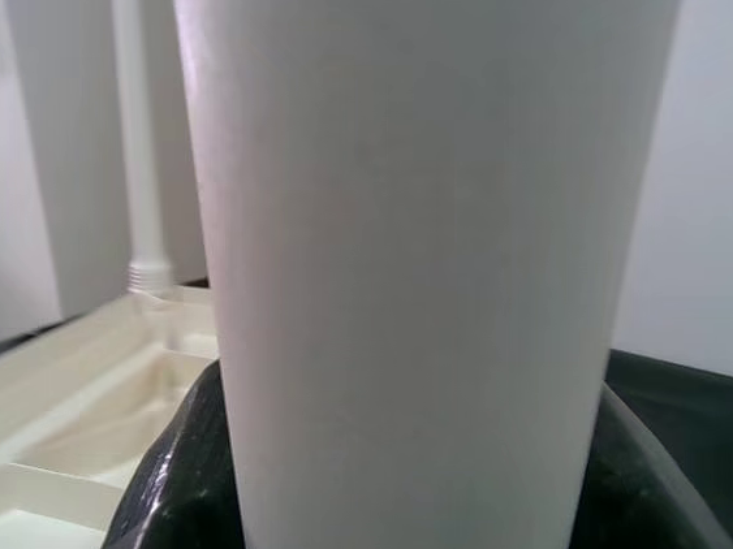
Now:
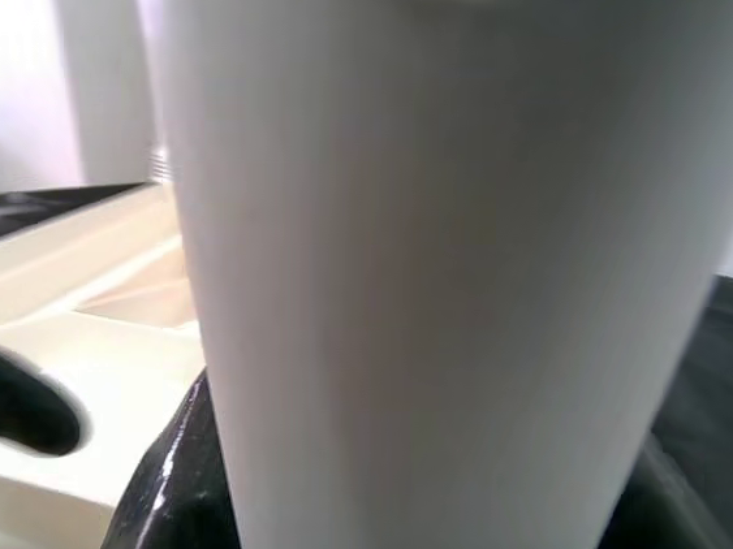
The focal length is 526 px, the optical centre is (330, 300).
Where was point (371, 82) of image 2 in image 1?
out of view
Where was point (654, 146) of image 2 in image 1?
out of view
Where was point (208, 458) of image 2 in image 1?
on the gripper
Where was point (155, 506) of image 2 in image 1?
on the gripper
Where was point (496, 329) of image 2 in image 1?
out of view
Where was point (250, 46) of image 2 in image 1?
out of view
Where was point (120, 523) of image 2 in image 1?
on the gripper
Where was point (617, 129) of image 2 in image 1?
out of view
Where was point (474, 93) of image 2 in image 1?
out of view
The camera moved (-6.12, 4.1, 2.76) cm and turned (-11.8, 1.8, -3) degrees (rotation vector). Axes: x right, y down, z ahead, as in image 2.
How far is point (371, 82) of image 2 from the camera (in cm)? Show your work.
Same point in image 1: out of view, so can't triangulate
Estimated depth: about 4.2 cm
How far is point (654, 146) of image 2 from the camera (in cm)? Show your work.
Same point in image 1: out of view, so can't triangulate
Estimated depth: about 4.2 cm
